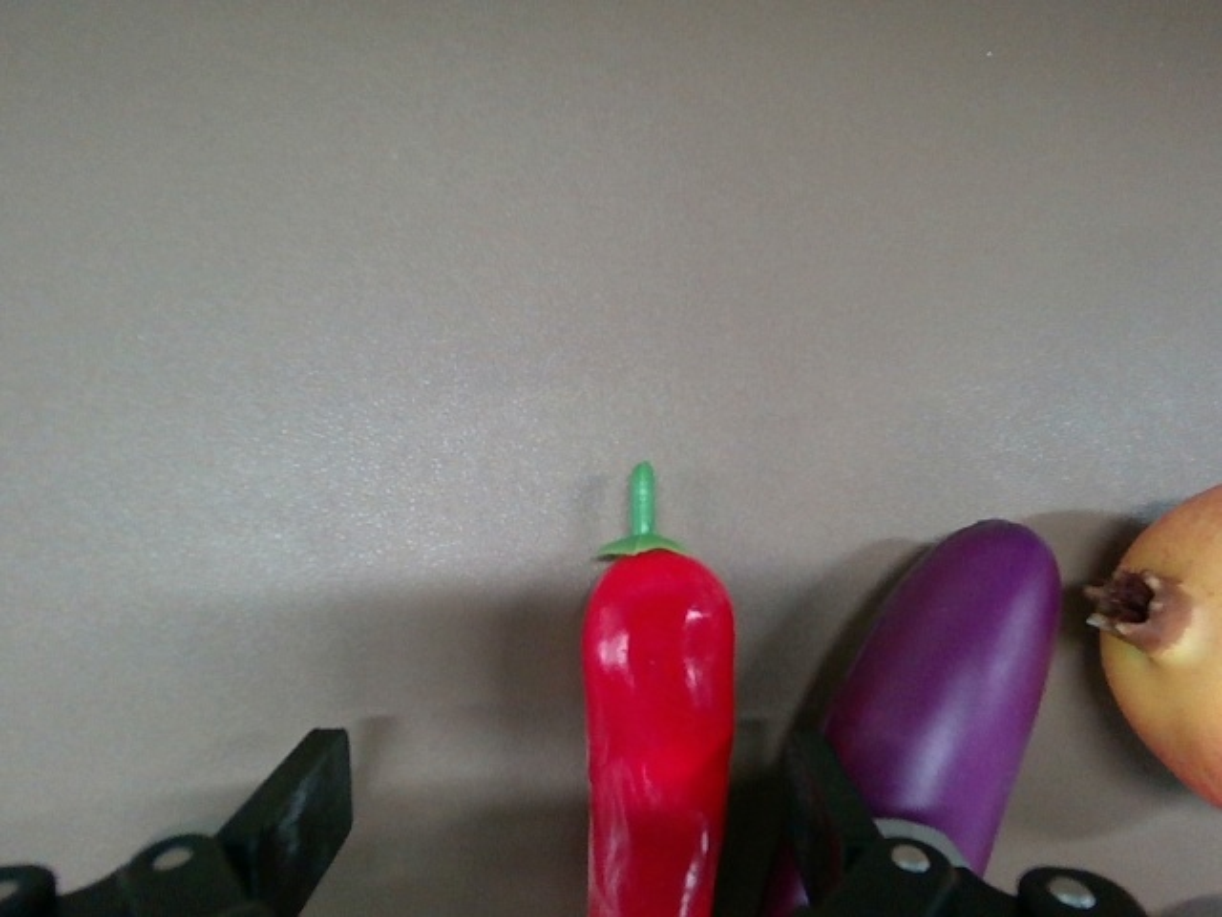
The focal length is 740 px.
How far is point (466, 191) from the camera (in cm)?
17.7
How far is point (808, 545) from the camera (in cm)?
18.1
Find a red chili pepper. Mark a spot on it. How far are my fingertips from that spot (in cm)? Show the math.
Where the fingertips would meet: at (570, 746), depth: about 16.4 cm
Red chili pepper: at (659, 726), depth: about 14.3 cm
Forward = object depth - fingertip depth = 14.3 - 16.4 = -2.1 cm
Right of the fingertips: about 1.9 cm
Down from the fingertips: about -1.2 cm
Straight-line distance = sqrt(forward^2 + right^2 + down^2) = sqrt((-2.1)^2 + 1.9^2 + (-1.2)^2) = 3.1 cm
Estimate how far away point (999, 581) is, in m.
0.156
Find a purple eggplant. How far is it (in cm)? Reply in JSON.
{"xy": [948, 696], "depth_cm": 14.6}
